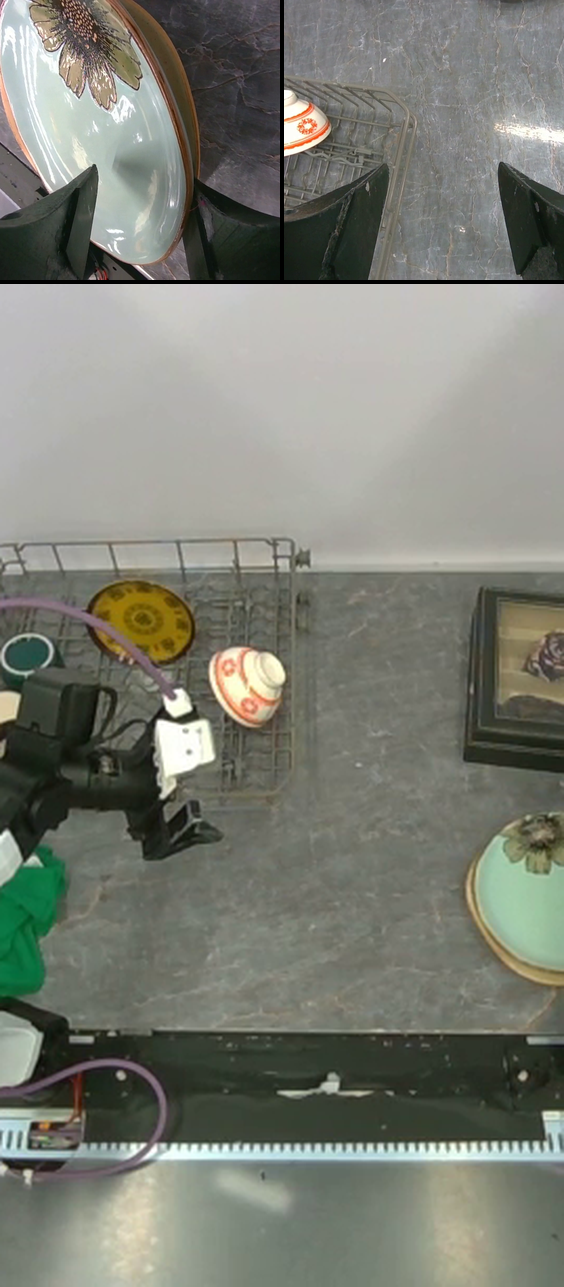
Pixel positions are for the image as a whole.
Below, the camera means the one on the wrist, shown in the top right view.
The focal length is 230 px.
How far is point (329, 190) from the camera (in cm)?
36.2
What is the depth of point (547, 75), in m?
0.349
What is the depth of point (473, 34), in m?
0.375
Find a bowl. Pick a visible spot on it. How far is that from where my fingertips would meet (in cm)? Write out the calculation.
Where the fingertips would meet: pixel (442, 169), depth ~ 14.9 cm
Bowl: pixel (285, 125), depth ~ 28.5 cm
Forward = object depth - fingertip depth = 28.5 - 14.9 = 13.6 cm
Right of the fingertips ~ -20.0 cm
Down from the fingertips ~ -3.8 cm
Distance = sqrt(forward**2 + right**2 + down**2) = sqrt(13.6**2 + (-20.0)**2 + (-3.8)**2) = 24.5 cm
